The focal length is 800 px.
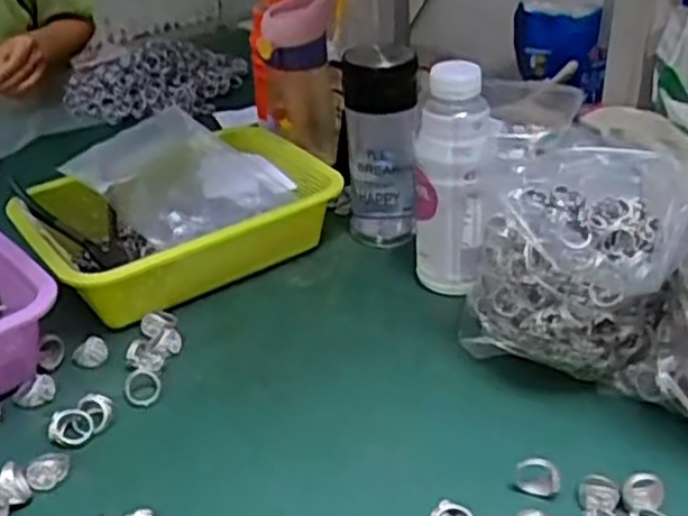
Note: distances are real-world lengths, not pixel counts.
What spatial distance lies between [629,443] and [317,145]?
1.735 ft

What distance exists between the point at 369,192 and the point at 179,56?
0.521m

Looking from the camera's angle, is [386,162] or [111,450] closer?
[111,450]

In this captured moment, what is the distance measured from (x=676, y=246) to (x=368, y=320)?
27.0 cm

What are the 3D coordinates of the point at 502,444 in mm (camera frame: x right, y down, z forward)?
(109, 129, 545)

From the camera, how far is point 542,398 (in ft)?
1.904

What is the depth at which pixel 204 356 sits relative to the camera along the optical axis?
0.651 meters

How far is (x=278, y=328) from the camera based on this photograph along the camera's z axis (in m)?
0.683

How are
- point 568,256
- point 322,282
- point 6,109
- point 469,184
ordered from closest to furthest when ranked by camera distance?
point 568,256 < point 469,184 < point 322,282 < point 6,109

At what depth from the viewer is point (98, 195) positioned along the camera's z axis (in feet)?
2.423

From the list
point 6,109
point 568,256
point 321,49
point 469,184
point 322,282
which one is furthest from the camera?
point 6,109

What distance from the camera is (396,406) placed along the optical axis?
59.9 cm

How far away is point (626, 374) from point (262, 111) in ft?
1.796

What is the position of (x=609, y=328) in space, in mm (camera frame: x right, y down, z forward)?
(183, 48, 541)

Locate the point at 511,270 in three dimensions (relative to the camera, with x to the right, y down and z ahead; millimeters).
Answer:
(121, 9, 573)

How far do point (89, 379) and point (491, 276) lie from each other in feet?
1.060

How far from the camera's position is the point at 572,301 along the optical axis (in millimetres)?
526

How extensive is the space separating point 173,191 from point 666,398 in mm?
481

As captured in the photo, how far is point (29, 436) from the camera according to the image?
1.928ft

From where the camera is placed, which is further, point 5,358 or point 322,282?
point 322,282

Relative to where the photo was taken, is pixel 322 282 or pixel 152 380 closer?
pixel 152 380

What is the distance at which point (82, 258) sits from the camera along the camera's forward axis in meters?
0.724

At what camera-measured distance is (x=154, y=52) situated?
113.2cm
